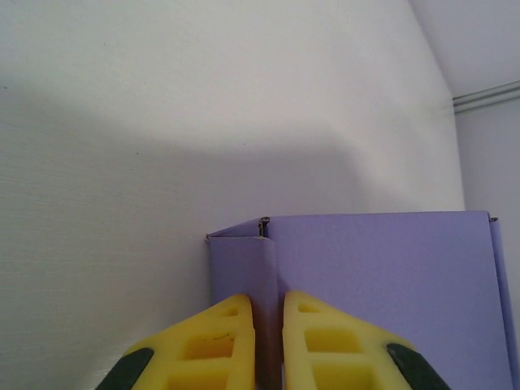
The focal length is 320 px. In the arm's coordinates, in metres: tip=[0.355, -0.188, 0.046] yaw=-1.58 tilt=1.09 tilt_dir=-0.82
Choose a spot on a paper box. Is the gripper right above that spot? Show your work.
Paper box: pixel (381, 276)
Where the gripper would land: (186, 303)
Gap right in the picture ≈ 0.040 m
Gap up in the picture ≈ 0.009 m
Picture right, in the arm's axes = (cos(yaw), sin(yaw)) = (cos(-1.58), sin(-1.58)) = (-0.009, -1.000)
Picture up, in the arm's axes = (-sin(yaw), cos(yaw)) = (1.000, -0.009)
Move = gap right × picture right + gap up × picture up = 0.040 × (-0.009, -1.000) + 0.009 × (1.000, -0.009) = (0.009, -0.040) m
Target = tip + move = (0.355, -0.188) + (0.009, -0.040) = (0.364, -0.228) m
Distance to move = √(0.009² + (-0.040)²) = 0.041 m
Lined up (within 0.02 m)? 0.041 ≥ 0.02, so no
